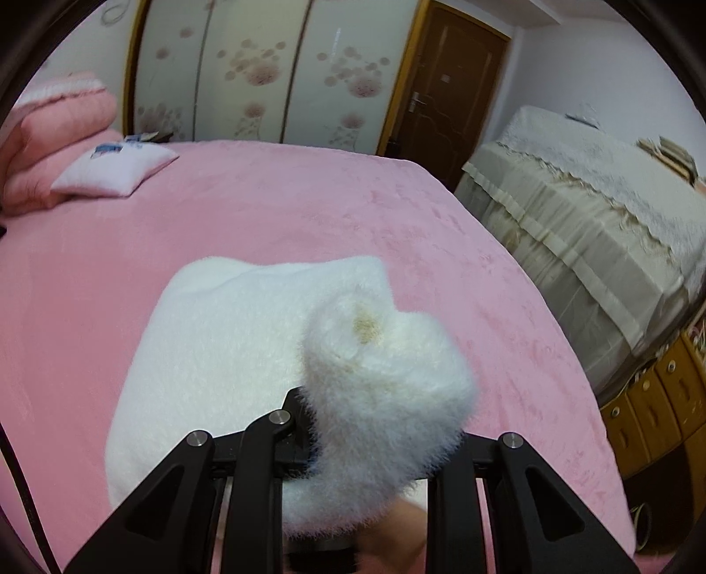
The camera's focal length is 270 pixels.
What's the distance to point (486, 358) from the camera position?
Answer: 38.0 centimeters.
Based on this photo, what's the distance between point (157, 280) and point (523, 241)?
Answer: 144.9 centimeters.
Judging from the image, how far is point (557, 435) from point (133, 257)?
Answer: 79.0 centimeters.
Next: point (557, 435) or point (477, 296), which is closer to the camera?
Answer: Point (557, 435).
What margin of depth does point (523, 241) have over point (133, 257)?
Answer: 77.1 centimeters.
Depth comparison between point (157, 280) and point (498, 162): which is farther?
Answer: Point (498, 162).
